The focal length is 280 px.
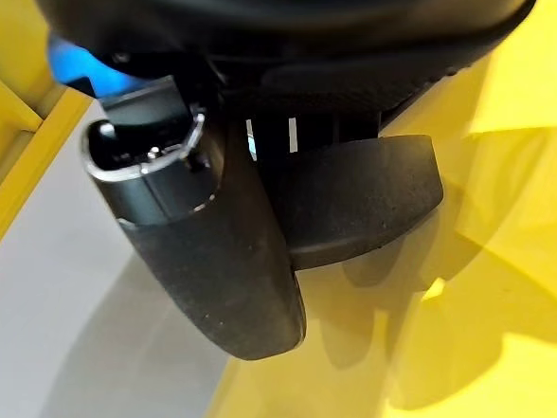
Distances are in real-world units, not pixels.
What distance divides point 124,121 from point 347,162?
5.4 centimetres

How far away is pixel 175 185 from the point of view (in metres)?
0.051

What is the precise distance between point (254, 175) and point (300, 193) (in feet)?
0.056

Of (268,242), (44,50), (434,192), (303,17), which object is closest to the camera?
(303,17)

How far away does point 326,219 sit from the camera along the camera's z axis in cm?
7.5

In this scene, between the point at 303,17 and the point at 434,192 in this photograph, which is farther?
the point at 434,192

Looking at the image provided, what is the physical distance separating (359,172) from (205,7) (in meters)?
0.053

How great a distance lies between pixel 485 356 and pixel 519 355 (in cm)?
1.1

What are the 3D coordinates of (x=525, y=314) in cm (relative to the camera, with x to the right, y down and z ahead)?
(8.1, 3.5, 9.1)

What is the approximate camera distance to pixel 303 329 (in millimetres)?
84

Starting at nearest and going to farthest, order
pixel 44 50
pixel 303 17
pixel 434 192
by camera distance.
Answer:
1. pixel 303 17
2. pixel 434 192
3. pixel 44 50

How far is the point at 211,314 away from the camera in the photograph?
0.226ft

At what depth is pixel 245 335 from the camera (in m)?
0.075

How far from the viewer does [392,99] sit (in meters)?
0.066

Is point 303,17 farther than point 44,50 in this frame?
No

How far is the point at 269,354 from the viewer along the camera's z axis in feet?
0.269

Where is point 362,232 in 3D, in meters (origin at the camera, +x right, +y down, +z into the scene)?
(0.023, 0.006, 0.076)

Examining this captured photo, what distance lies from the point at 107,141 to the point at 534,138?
154mm

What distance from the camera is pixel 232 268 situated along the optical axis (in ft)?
0.201

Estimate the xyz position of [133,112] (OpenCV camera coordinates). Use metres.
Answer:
(-0.027, -0.018, 0.054)

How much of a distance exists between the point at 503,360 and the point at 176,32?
0.126 metres

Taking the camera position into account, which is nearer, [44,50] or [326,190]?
[326,190]

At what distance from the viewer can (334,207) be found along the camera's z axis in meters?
0.076
